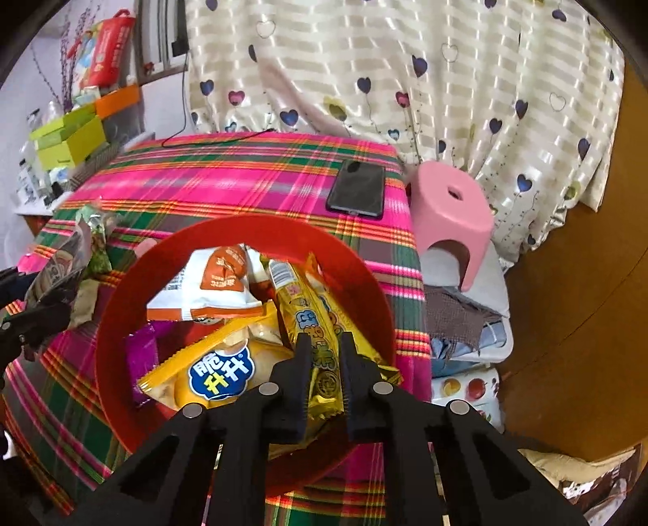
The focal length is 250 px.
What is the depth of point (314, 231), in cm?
21.1
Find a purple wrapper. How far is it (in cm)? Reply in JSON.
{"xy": [140, 356], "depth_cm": 13.6}
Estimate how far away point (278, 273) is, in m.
0.17
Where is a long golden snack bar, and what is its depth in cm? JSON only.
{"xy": [312, 324], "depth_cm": 14.4}
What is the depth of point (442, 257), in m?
0.56
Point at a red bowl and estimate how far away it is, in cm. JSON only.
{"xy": [118, 308], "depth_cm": 15.3}
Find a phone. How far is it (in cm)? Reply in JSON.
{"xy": [359, 188], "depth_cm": 34.3}
